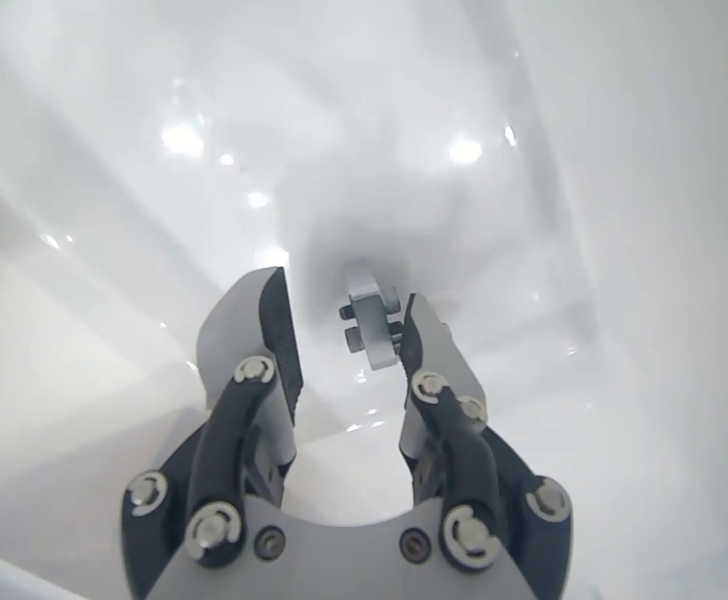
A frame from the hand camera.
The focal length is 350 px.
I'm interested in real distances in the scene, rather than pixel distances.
<question>What's the straight distance from the point at [351, 70] over to the point at [28, 315]?</question>
<answer>about 179 millimeters</answer>
<question>Say which is more distant from the camera: the point at [222, 35] or the point at [529, 224].</question>
<answer>the point at [529, 224]</answer>
<question>What distance separates the point at [9, 145] from the camera?</question>
<answer>about 105 millimeters</answer>
<question>Seen from the camera, which is farther off, the point at [179, 120] or the point at [188, 361]?</question>
<answer>the point at [188, 361]</answer>
